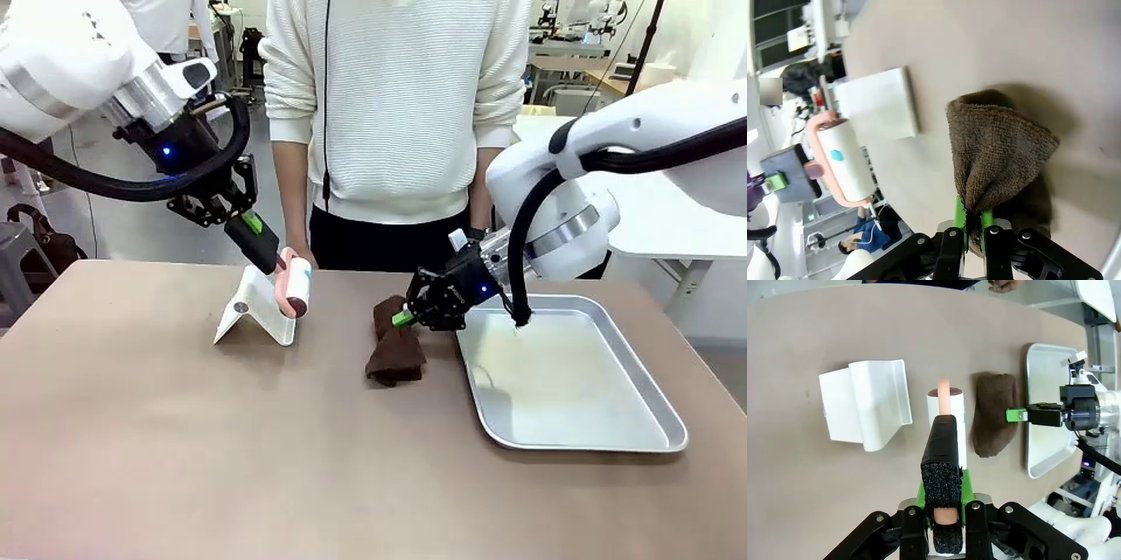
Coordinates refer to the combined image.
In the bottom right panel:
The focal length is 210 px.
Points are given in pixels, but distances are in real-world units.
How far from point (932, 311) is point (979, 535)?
369mm

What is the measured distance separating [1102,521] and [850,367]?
1003 millimetres

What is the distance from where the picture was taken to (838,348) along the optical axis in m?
0.283

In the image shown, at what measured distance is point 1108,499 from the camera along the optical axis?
1766 millimetres

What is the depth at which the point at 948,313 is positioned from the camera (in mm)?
357

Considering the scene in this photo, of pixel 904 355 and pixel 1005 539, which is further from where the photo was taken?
pixel 904 355

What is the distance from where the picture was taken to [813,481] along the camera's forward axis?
0.996ft

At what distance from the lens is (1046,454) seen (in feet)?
2.000

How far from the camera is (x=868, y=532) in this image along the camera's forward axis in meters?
0.091

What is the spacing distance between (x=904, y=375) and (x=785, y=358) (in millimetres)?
196

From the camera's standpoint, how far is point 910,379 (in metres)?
0.352

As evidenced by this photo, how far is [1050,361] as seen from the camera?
52.9cm

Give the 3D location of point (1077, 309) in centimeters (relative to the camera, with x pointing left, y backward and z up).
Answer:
(-209.0, -230.1, 181.5)

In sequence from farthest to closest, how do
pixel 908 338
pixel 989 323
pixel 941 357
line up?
pixel 989 323
pixel 941 357
pixel 908 338

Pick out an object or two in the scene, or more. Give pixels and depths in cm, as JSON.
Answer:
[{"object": "roller", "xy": [947, 420], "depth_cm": 15.3}, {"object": "stand", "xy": [866, 404], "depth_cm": 23.6}, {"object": "cloth", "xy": [994, 420], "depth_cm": 41.3}]

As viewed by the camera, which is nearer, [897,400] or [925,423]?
[897,400]

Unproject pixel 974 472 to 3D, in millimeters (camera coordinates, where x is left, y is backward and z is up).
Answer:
(-81, -467, -96)

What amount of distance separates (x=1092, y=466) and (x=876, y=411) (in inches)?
83.02
